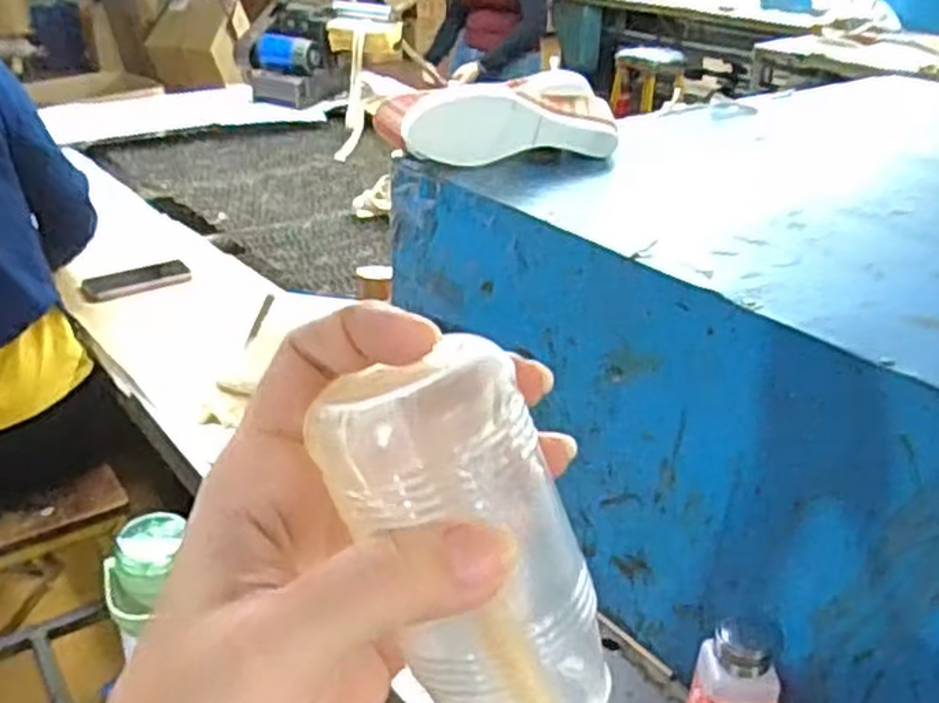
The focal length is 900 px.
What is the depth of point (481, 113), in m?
0.88
